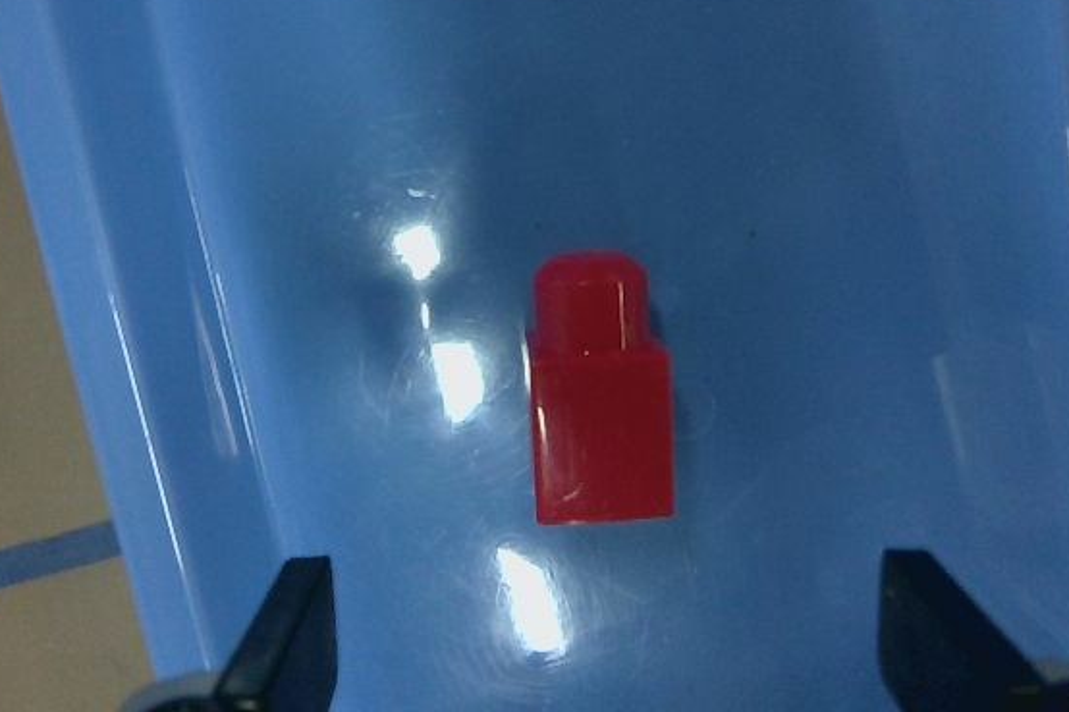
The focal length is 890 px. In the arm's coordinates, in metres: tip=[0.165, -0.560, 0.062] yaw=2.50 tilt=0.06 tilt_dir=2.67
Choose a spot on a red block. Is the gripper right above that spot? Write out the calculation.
Red block: at (603, 411)
Where the gripper would land: (580, 497)
Gap right in the picture ≈ 0.006 m
Gap up in the picture ≈ 0.019 m
Picture right, in the arm's axes = (cos(yaw), sin(yaw)) = (cos(2.50), sin(2.50)) = (-0.801, 0.598)
Picture up, in the arm's axes = (-sin(yaw), cos(yaw)) = (-0.598, -0.801)
Move = gap right · picture right + gap up · picture up = 0.006 · (-0.801, 0.598) + 0.019 · (-0.598, -0.801) = (-0.016, -0.012) m
New position = tip + move = (0.165, -0.560) + (-0.016, -0.012) = (0.149, -0.572) m
Distance to move = √((-0.016)² + (-0.012)²) = 0.02000 m
Lined up (within 0.02 m)? 0.02000 ≥ 0.02, so no
